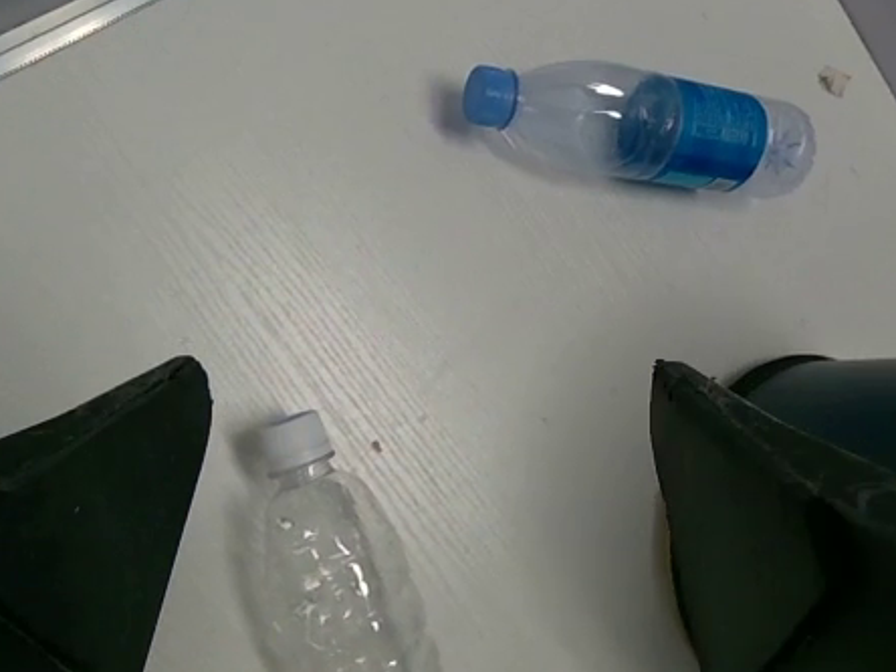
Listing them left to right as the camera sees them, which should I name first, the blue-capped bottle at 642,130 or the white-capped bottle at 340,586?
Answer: the white-capped bottle
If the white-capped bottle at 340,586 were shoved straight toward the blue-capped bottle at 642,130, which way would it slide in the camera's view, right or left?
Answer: right
